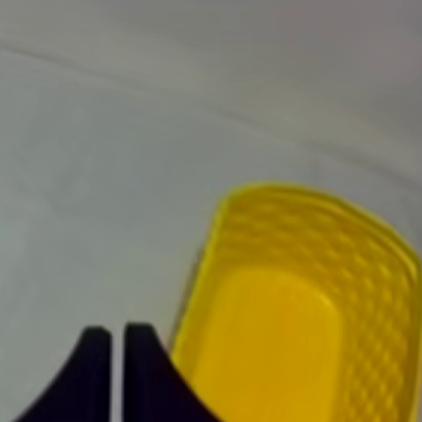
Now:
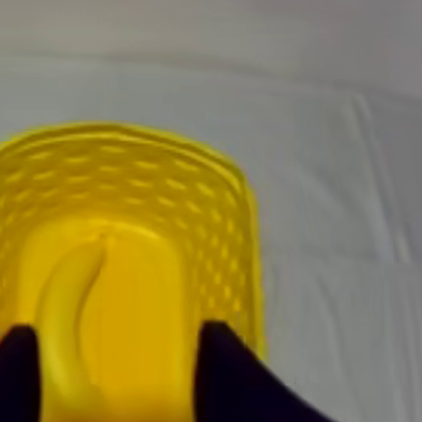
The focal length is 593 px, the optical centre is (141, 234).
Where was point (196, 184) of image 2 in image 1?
[378, 264]
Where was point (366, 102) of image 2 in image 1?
out of view
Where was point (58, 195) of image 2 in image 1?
[263, 245]
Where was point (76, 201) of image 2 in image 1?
[274, 255]
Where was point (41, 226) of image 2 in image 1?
[237, 268]
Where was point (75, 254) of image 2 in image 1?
[260, 299]
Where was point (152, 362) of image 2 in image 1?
[303, 403]
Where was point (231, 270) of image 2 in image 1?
[393, 341]
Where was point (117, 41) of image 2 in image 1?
[321, 134]
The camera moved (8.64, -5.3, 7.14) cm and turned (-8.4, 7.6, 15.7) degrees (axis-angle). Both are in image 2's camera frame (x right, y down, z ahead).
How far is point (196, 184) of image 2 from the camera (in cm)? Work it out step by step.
Match in image 1: (378, 264)
Lens distortion: too large to triangulate
Depth ≈ 40.1 cm
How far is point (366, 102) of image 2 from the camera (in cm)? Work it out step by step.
Match in image 1: out of view, so can't triangulate
Depth ≈ 55.0 cm
